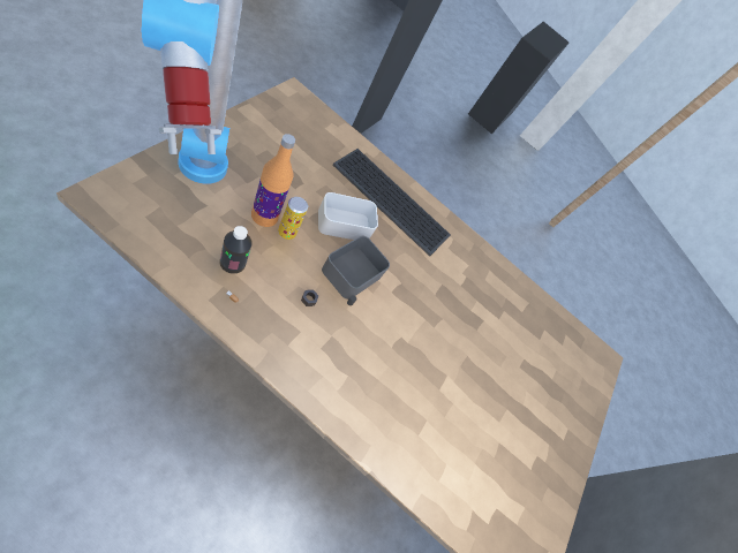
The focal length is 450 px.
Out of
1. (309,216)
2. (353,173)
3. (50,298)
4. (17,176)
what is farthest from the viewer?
(17,176)

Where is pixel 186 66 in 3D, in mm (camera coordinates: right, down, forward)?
(-310, -356, 765)

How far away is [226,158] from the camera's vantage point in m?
1.280

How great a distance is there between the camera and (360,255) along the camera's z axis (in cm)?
133.1

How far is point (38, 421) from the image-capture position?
54.93 inches

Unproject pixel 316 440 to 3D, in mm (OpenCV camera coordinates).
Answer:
(-195, 611, 1678)

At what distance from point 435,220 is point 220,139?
71.2 centimetres

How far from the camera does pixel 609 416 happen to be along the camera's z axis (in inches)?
89.41

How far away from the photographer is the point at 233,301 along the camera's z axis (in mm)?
1112

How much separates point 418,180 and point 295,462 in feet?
5.447

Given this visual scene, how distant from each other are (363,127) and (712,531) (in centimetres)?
224.9

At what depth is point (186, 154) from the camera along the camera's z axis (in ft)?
3.865

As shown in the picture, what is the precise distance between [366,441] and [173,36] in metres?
0.909

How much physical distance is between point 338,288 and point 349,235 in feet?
0.606

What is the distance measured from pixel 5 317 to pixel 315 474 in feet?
3.842

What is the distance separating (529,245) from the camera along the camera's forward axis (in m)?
2.689

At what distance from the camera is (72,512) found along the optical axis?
4.331 feet

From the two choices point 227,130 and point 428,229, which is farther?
point 428,229

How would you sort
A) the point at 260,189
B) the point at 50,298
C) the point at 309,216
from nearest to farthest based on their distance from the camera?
1. the point at 260,189
2. the point at 309,216
3. the point at 50,298

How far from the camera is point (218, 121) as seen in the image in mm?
1116

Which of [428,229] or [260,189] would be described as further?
[428,229]

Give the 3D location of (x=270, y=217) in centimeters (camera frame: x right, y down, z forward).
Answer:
(-26.7, -16.1, 122.3)
